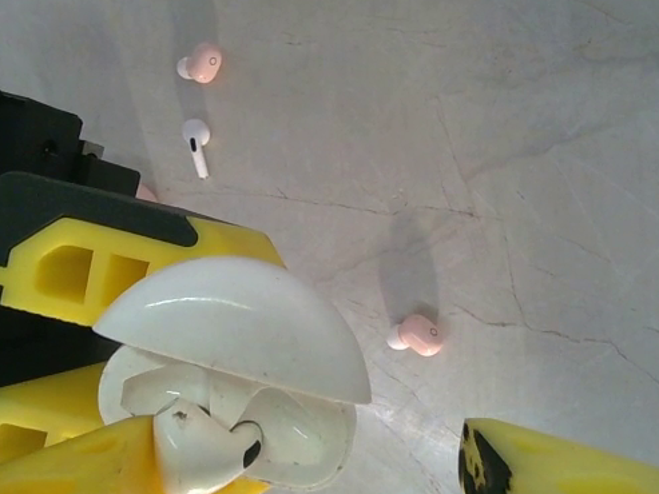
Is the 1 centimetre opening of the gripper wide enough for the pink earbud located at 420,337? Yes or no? no
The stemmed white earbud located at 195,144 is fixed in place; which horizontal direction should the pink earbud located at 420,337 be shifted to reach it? left
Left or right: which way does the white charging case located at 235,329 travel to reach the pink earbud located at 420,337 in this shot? right
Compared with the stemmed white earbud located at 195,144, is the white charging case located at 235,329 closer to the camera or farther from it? closer
